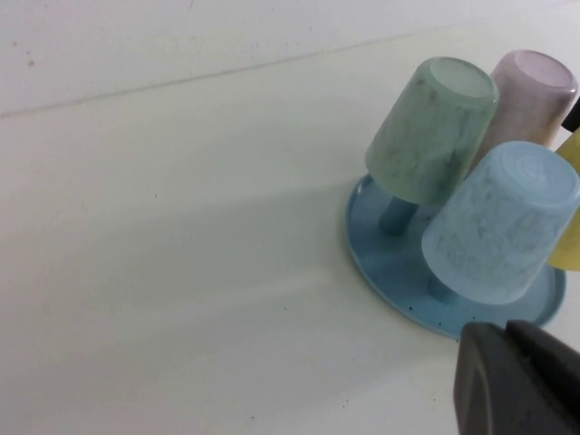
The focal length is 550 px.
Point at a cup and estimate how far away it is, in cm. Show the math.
Position in the image: (494, 235)
Edge pixels: (454, 291), (550, 151)
Apparent span = √((550 - 454)² + (291 - 151)²) = 170 px
Physical span ≈ 10.8 cm
Depth = focal length · physical span / apparent span = 550 · 10.8 / 170 = 34.9 cm
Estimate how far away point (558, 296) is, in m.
0.46
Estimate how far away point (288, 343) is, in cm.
39.5
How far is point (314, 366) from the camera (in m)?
0.39
